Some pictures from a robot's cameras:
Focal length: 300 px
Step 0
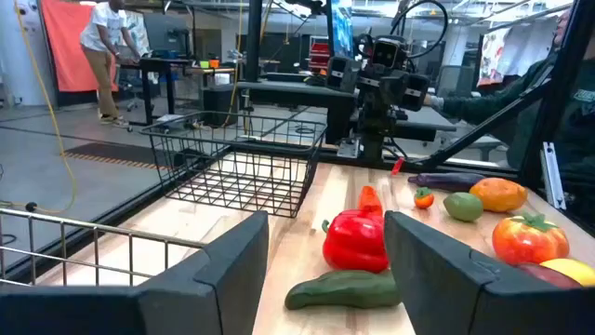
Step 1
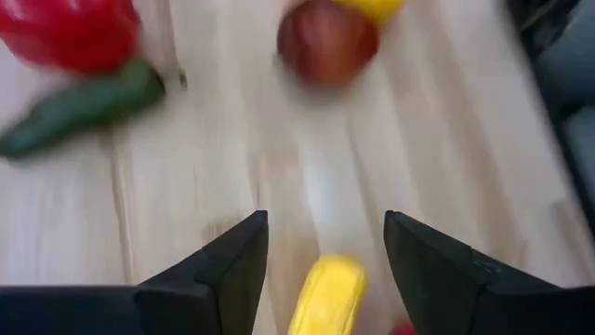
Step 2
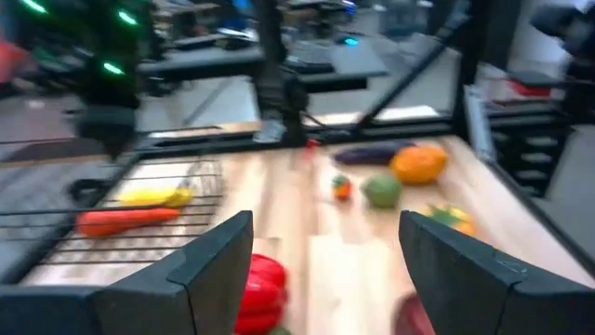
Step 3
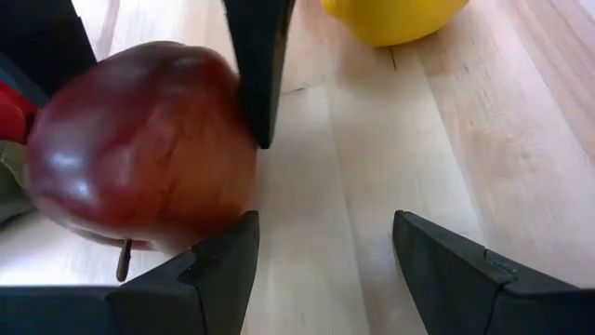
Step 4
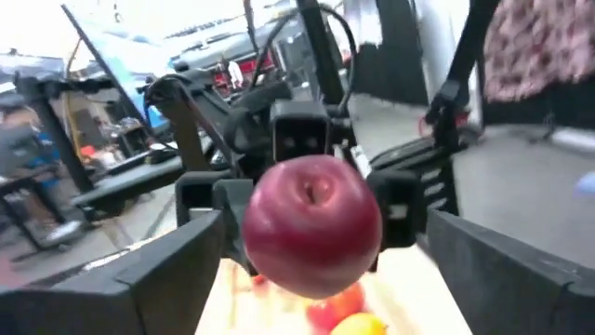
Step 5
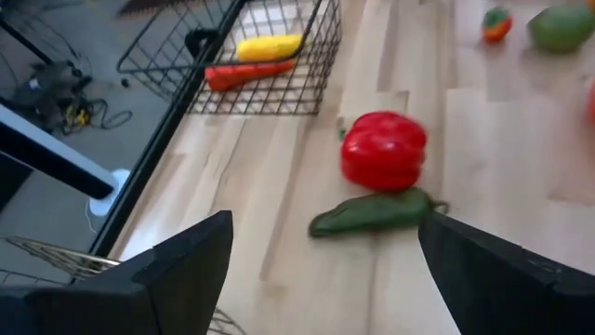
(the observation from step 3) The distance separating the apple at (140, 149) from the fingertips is 0.065m.
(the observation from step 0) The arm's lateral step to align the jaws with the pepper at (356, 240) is 0.052m right.
